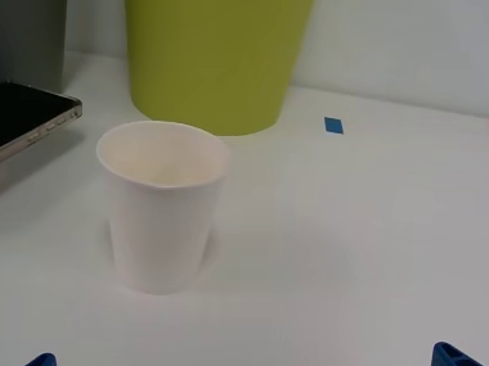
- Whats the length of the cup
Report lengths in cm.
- 10.0 centimetres
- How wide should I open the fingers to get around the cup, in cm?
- 5.7 centimetres
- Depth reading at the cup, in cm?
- 25.1 centimetres
